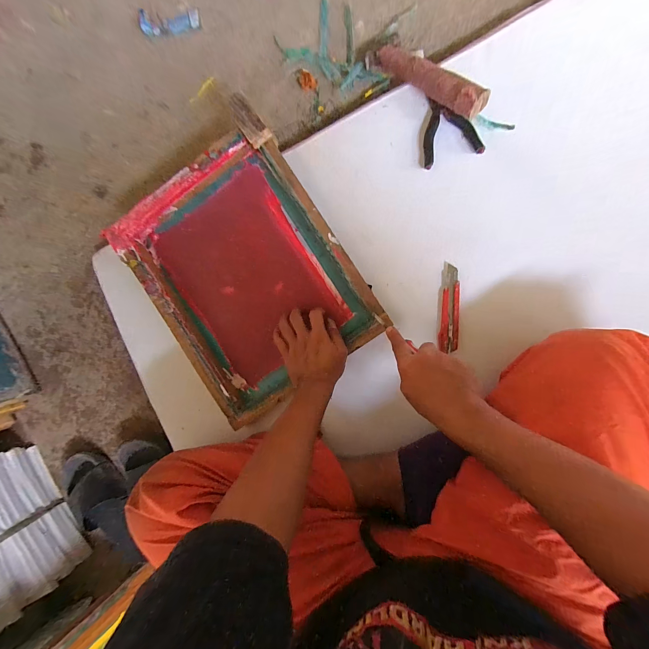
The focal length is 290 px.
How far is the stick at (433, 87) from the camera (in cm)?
48.8
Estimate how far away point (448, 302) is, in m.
0.511
